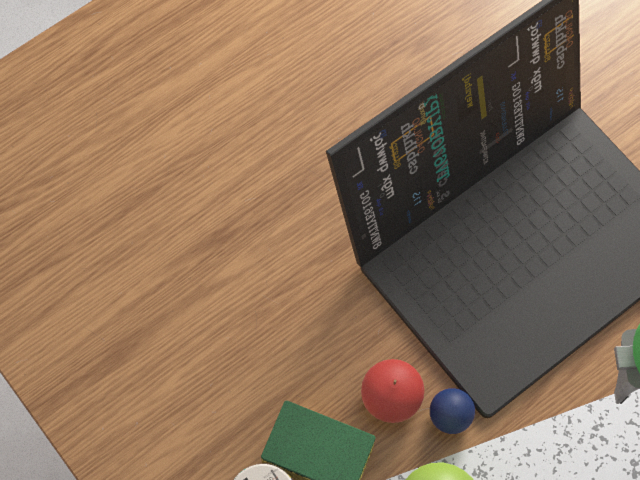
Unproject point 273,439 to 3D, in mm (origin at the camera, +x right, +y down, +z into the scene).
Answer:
(-45, 192, 1215)

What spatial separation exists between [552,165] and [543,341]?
19.7cm

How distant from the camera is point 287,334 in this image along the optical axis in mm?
1296

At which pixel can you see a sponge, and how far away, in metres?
[316,446], 1.213 metres

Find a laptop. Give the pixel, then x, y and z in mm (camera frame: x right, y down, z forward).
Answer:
(496, 209), at (186, -32, 1335)

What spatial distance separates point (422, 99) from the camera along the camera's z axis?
1.192 meters

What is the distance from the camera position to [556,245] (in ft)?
4.329

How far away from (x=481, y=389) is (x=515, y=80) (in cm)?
31.2

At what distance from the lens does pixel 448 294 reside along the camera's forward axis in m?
1.299

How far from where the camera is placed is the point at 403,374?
4.016 ft

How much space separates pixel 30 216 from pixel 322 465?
1.358 feet

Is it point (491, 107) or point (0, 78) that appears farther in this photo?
point (0, 78)

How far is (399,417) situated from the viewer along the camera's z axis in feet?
4.022

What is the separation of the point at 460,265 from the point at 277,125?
0.836 feet

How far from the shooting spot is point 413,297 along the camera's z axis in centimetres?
129.8

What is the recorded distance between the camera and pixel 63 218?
1.340 meters

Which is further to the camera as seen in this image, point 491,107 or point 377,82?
point 377,82

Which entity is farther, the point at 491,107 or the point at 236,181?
the point at 236,181

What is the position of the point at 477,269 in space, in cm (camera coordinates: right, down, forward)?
(16.3, 3.1, 130.9)
